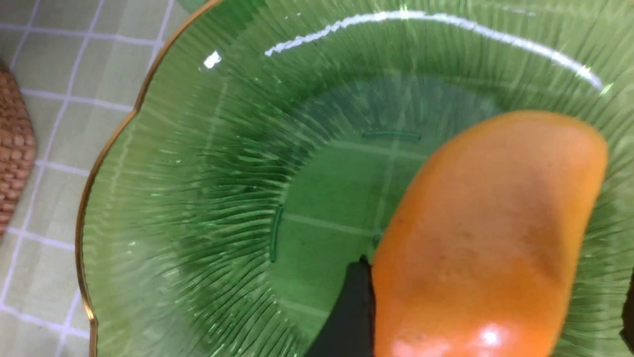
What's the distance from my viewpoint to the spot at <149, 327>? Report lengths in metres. 0.201 m
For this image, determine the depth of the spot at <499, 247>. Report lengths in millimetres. 142 mm
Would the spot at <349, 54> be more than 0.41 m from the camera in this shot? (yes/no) no
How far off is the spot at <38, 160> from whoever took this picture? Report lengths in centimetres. 26.3 cm
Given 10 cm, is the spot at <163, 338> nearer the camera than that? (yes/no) no
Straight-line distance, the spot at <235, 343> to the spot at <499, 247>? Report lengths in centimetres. 12.8 cm
